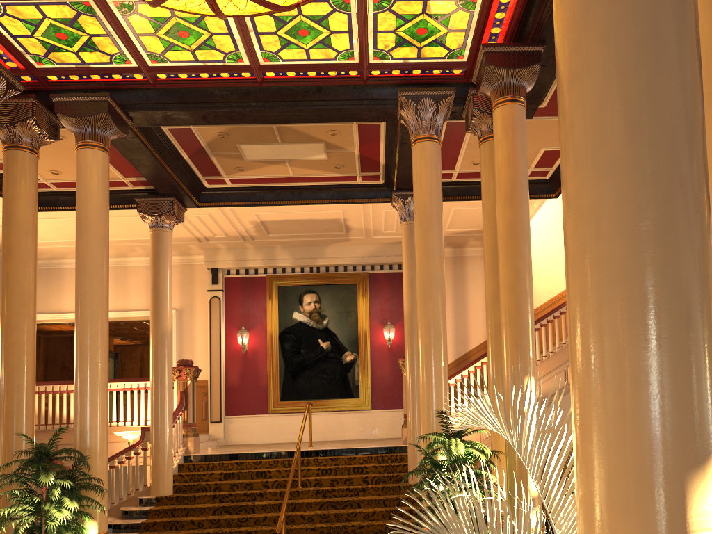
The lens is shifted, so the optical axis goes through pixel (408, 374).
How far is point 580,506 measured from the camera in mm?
1497

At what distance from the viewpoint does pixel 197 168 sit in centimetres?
976

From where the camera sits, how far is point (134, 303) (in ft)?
49.8

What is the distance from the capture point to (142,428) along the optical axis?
1004cm

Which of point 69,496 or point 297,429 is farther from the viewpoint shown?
point 297,429

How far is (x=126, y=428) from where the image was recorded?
1120 cm

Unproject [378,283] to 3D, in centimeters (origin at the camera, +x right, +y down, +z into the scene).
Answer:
(-66, -230, 1523)

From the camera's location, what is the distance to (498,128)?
21.1 feet

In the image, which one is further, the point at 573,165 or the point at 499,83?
the point at 499,83

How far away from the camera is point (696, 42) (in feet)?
4.79

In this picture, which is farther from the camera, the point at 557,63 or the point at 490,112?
the point at 490,112

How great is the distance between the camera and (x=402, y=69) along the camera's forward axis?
7.06 metres

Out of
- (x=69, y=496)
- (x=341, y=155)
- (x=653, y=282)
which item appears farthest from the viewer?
(x=341, y=155)

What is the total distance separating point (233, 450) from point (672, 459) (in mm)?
11486

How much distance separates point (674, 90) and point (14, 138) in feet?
25.7

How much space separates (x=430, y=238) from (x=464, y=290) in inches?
338

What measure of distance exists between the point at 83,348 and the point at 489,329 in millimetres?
4645

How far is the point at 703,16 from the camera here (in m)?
2.42

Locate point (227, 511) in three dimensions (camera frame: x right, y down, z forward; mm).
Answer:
(-2762, 2161, 9557)

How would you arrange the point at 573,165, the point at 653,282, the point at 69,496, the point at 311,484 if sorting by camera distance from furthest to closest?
the point at 311,484
the point at 69,496
the point at 573,165
the point at 653,282

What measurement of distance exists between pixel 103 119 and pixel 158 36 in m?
1.22

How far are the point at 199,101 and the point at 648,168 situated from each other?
23.8ft

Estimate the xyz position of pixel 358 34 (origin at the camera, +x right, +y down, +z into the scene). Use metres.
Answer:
(-0.53, -3.62, 6.43)
